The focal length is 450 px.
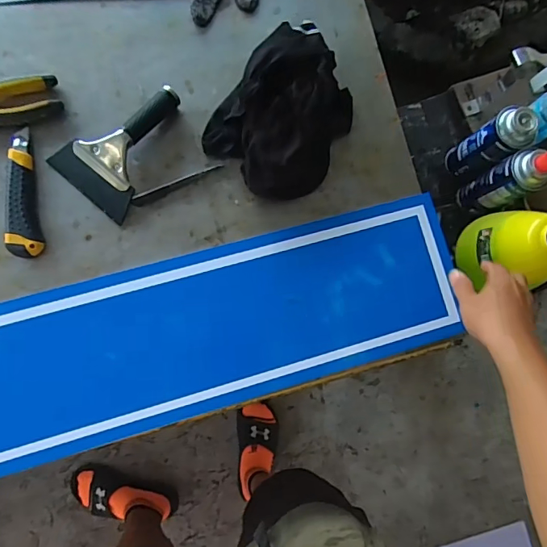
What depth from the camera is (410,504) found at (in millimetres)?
1306

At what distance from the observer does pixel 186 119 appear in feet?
2.015

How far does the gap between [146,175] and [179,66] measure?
163 mm

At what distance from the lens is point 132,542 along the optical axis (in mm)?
892

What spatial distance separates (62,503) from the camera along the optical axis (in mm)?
1223

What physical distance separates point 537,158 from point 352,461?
3.244 ft

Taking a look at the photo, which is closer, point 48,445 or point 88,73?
point 48,445

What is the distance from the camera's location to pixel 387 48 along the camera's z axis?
4.414ft

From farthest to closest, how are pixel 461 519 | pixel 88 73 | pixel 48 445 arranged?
pixel 461 519, pixel 88 73, pixel 48 445

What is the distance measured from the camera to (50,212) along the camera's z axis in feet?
1.929

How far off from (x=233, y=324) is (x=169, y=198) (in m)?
0.347

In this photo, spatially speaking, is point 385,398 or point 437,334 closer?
point 437,334

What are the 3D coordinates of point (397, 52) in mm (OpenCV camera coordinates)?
(368, -656, 1345)

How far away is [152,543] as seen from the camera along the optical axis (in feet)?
2.933

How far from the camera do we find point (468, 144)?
0.761m

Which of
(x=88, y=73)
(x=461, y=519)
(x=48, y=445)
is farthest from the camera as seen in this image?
(x=461, y=519)

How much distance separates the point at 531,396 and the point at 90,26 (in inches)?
27.21

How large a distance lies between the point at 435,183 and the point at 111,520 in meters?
1.163

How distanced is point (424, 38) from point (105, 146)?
1.171m

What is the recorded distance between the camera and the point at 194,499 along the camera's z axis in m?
1.263

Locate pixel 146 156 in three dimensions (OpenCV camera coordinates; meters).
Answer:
(-0.170, -0.157, 0.605)

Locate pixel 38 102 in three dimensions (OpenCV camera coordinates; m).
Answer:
(-0.301, -0.218, 0.580)
